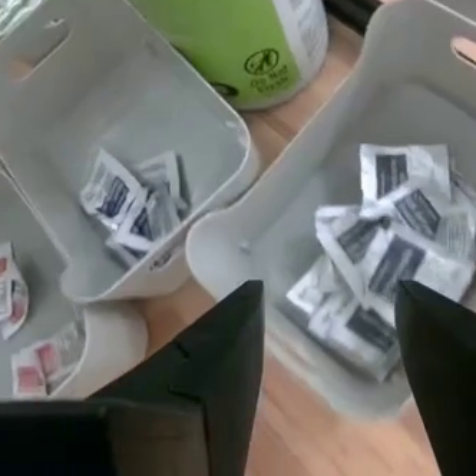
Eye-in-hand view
The arm's lateral step to align the jaws with the small white packet located at <30, 383> is 196 mm to the left.
The axial distance from the jaws to the small white packet located at <30, 383> is 167 mm.
For pointing at the small white packet located at <30, 383>, the required shift in the wrist image is down.
